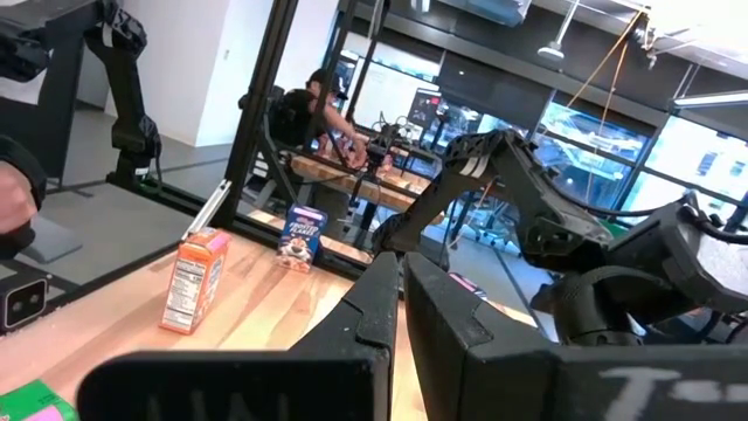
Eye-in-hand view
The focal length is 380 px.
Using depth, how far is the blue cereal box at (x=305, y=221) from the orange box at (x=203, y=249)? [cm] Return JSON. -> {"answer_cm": 28.3}
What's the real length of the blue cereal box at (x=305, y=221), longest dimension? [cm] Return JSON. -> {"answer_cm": 12.6}
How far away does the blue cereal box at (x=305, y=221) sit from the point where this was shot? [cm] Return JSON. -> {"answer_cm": 72.9}
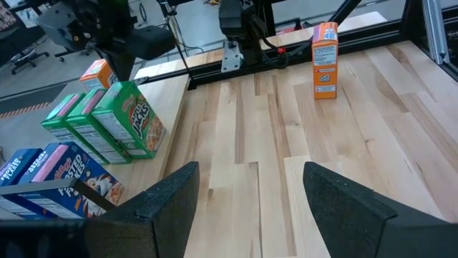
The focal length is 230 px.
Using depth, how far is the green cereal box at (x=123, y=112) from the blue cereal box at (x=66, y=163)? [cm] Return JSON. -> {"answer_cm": 10.4}
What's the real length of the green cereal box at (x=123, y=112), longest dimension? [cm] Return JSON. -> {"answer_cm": 12.8}
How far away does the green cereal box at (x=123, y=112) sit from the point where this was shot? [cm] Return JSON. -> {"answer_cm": 35.5}
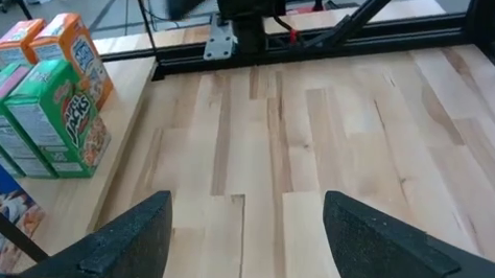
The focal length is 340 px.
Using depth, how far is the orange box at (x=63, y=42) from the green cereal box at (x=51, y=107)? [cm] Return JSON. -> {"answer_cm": 12.8}
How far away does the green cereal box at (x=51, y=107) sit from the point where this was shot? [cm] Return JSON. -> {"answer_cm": 34.4}
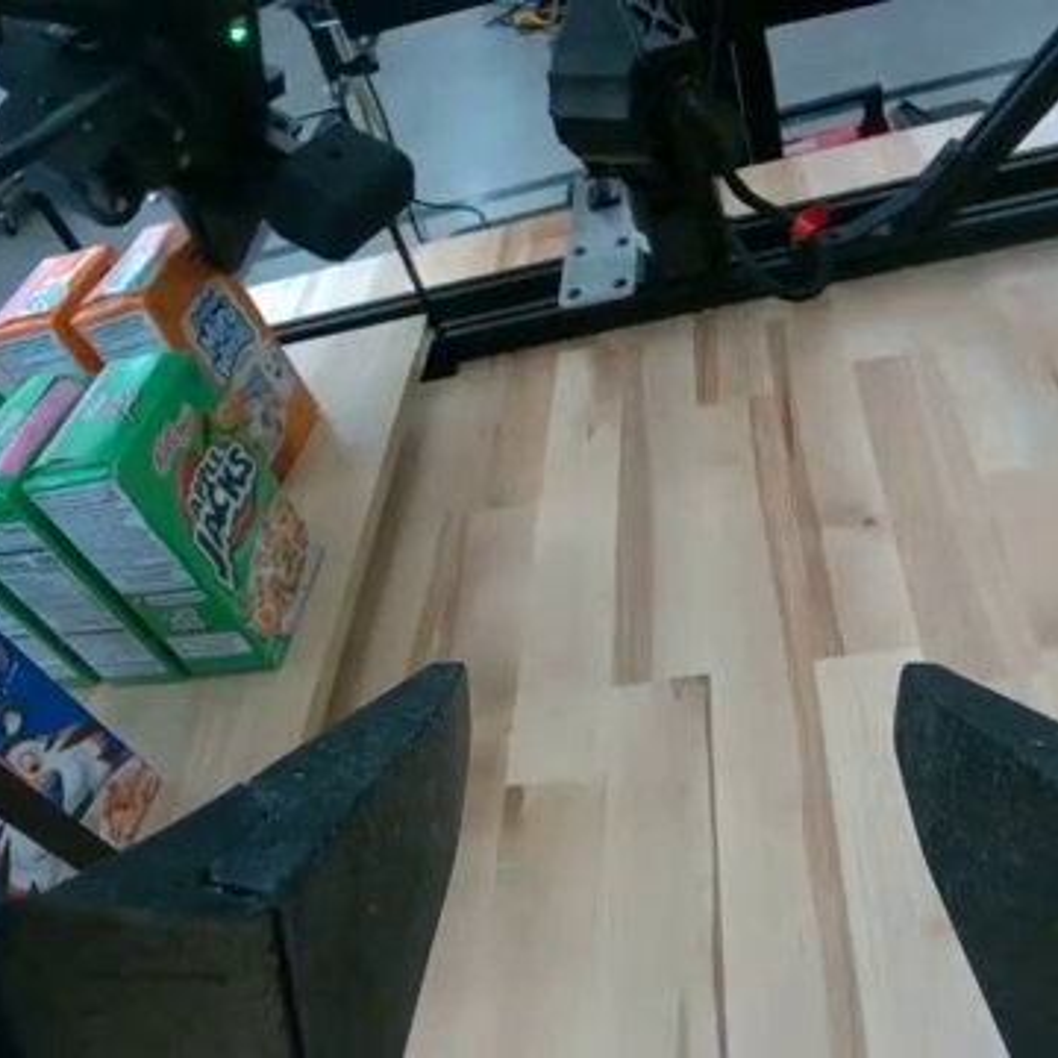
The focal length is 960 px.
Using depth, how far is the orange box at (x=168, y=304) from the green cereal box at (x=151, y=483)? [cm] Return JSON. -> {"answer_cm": 13.2}
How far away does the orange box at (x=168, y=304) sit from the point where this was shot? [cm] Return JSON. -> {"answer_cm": 44.2}
